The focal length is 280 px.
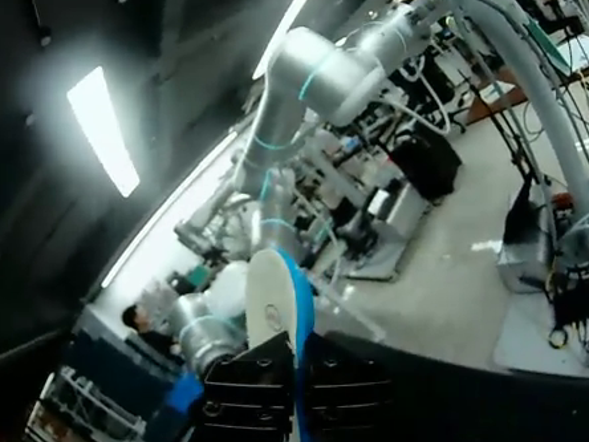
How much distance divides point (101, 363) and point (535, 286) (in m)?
2.331

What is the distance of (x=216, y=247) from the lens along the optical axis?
1487 millimetres

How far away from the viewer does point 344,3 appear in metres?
4.344

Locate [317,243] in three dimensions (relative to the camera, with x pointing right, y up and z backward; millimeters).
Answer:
(273, -264, -3283)

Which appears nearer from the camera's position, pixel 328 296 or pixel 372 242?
pixel 328 296

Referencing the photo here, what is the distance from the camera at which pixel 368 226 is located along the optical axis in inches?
93.89

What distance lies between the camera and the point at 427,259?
1.699 meters

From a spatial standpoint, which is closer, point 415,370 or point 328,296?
point 415,370

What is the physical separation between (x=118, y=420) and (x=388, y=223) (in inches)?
153.27

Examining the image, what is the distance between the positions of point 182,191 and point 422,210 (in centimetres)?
402.1

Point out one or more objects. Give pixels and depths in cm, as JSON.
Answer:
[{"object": "white-and-blue insole", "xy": [275, 296], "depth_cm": 11.6}]

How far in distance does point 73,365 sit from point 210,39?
3622mm

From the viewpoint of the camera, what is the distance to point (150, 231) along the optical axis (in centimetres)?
456.1

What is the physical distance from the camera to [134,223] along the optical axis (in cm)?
443.5

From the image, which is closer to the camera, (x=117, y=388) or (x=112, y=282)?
(x=117, y=388)

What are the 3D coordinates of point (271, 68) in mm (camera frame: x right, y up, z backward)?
(-39, 253, -414)

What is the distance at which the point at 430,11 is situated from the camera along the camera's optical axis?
0.453 m

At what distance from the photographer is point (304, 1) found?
9.451 feet
